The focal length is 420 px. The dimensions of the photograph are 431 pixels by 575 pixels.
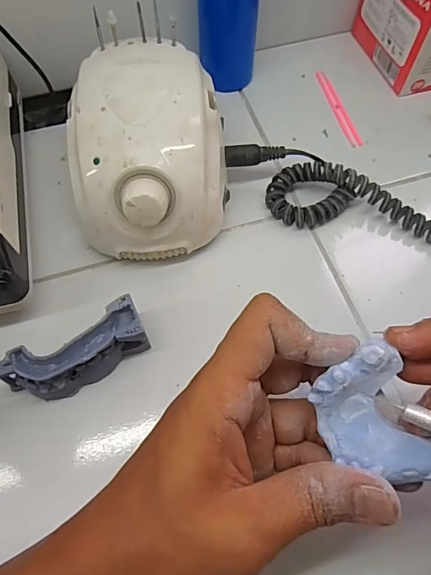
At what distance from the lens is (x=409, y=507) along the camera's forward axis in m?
0.23

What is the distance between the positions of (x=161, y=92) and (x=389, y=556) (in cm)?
29.5

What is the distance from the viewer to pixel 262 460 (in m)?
0.21

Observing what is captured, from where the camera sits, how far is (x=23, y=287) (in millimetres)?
258

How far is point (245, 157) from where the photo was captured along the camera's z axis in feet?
1.01

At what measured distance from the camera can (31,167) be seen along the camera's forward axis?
328mm

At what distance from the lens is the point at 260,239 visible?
31.3cm

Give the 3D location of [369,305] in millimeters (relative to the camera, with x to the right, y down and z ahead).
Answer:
(105, 12, 289)

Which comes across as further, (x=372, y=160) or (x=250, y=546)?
(x=372, y=160)

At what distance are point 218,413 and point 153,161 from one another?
0.511ft

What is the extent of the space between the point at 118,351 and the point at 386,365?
155mm

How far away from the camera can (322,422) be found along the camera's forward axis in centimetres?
19.6

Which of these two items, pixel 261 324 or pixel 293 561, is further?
pixel 293 561

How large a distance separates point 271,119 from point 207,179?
132 mm

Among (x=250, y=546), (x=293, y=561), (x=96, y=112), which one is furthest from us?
(x=96, y=112)

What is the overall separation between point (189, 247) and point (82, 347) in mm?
98

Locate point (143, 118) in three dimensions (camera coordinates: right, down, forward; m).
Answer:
(-0.045, -0.106, 0.257)

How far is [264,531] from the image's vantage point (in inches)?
6.41

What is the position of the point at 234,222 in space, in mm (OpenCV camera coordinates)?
(14, -50, 320)

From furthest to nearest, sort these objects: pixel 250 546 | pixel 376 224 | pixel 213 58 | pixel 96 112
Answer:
pixel 213 58 → pixel 376 224 → pixel 96 112 → pixel 250 546

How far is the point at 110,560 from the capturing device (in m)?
0.17

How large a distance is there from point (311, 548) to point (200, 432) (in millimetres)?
111

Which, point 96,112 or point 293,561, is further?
point 96,112
